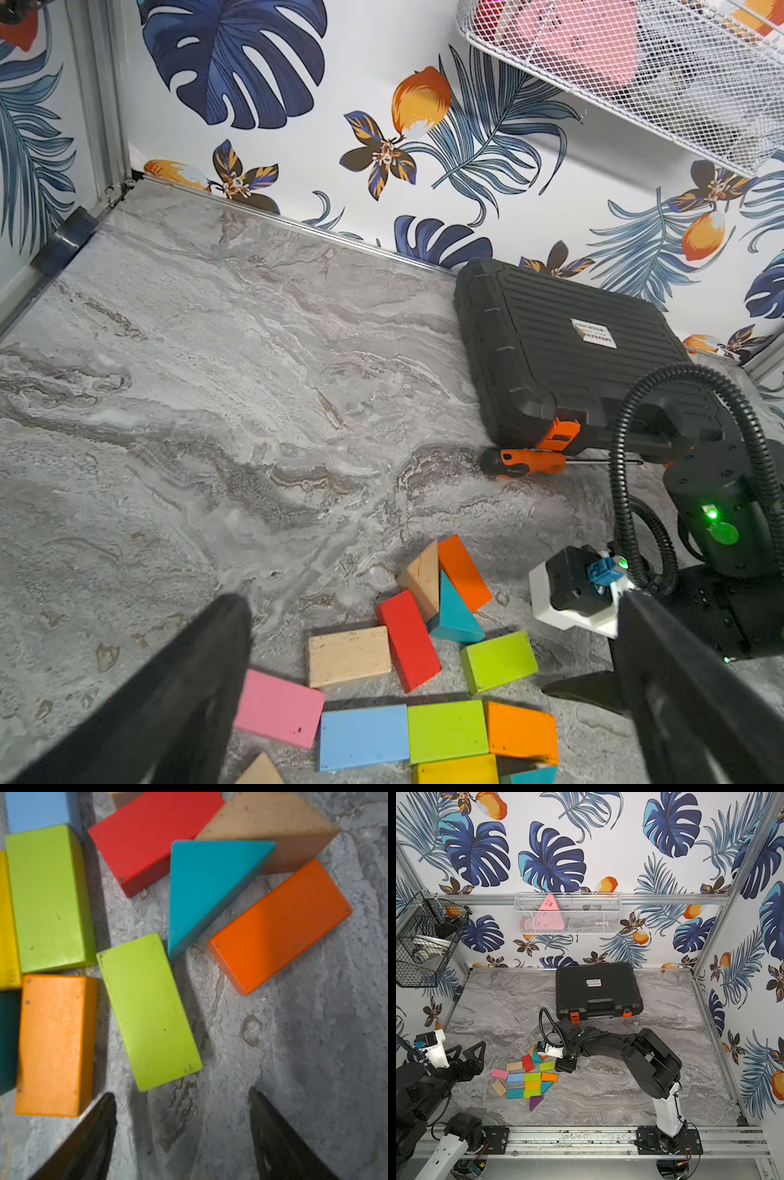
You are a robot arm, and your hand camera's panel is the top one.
> fingertips to the orange-handled screwdriver @ column 530, row 461, forward component along the approach axis only? A rough figure will do.
about 328 mm
> What is the fingertip distance to the pink block @ column 279, row 705? A rough figure will do.
about 269 mm
> Measure the sideways offset of the orange-handled screwdriver @ column 530, row 461 from the jaws. A rough figure will do.
right: 105 mm
